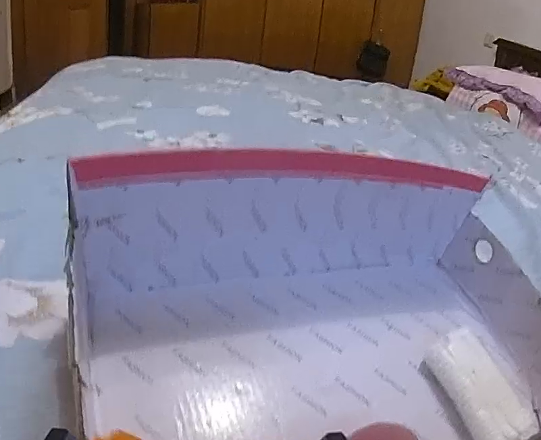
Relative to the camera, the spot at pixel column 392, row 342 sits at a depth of 24 centimetres.
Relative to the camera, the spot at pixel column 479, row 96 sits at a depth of 148 centimetres.
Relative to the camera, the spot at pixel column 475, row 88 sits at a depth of 151 centimetres.
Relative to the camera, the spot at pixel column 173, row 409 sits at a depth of 17 centimetres.
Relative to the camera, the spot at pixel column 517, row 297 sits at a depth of 26 centimetres.
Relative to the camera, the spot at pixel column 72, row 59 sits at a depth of 277 centimetres.
